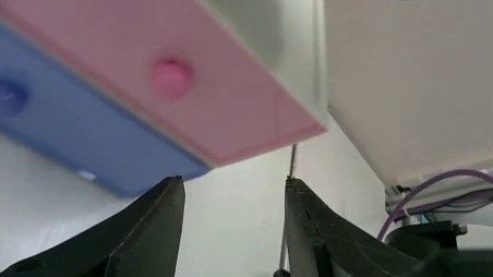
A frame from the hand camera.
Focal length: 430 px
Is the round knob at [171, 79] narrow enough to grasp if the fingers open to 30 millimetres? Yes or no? Yes.
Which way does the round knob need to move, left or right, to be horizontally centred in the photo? Right.
